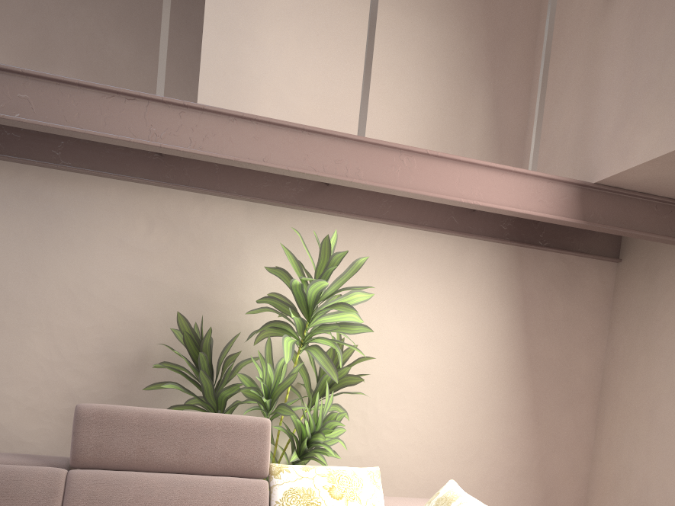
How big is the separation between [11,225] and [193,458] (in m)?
1.64

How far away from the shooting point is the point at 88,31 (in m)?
5.68

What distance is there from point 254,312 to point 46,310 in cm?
111

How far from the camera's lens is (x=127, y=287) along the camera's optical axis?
3719 mm

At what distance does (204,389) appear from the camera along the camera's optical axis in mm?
3256

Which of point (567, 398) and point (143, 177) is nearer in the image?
point (143, 177)

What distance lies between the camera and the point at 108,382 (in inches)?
143

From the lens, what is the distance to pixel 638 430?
3.81m

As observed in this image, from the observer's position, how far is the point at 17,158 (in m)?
3.65

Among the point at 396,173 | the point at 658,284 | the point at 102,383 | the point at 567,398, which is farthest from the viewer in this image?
the point at 567,398

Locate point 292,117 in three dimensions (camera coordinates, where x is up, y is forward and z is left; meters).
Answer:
(0.72, 4.13, 0.24)

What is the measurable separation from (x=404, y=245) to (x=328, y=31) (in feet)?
4.03

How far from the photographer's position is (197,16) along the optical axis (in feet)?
19.3

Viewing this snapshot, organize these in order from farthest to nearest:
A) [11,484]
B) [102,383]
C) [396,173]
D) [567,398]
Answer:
[567,398], [102,383], [396,173], [11,484]

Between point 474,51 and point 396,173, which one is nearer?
point 396,173

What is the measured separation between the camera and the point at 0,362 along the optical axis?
11.6 ft

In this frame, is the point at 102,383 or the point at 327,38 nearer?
the point at 102,383

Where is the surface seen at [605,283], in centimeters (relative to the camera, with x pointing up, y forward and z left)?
(-18, 435, -168)

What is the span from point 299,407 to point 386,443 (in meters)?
0.96

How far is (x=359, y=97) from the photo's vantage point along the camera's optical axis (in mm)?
4238

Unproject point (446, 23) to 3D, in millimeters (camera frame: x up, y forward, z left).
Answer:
(1283, 4414, -637)

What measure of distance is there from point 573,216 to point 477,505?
173 cm

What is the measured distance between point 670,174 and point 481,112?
136cm
